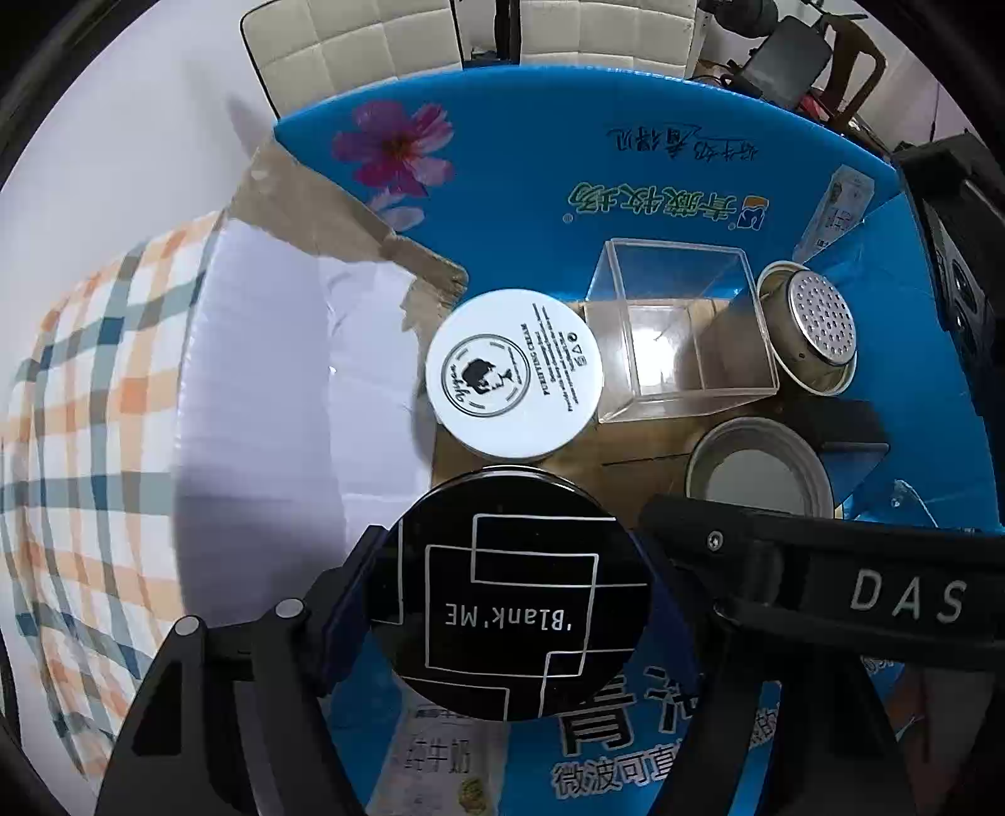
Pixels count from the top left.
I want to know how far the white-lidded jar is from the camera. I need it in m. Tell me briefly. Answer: Close to 0.126 m.
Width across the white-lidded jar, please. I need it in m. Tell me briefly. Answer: Probably around 0.060 m.
